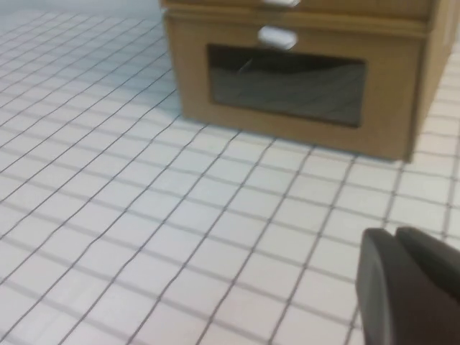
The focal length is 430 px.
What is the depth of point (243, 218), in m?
0.43
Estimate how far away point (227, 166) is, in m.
0.50
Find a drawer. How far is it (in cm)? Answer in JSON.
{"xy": [338, 90], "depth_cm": 45.3}
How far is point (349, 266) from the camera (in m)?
0.37
